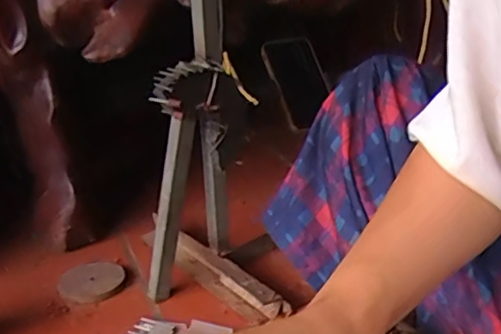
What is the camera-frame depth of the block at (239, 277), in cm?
83.8
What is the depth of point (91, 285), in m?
0.889
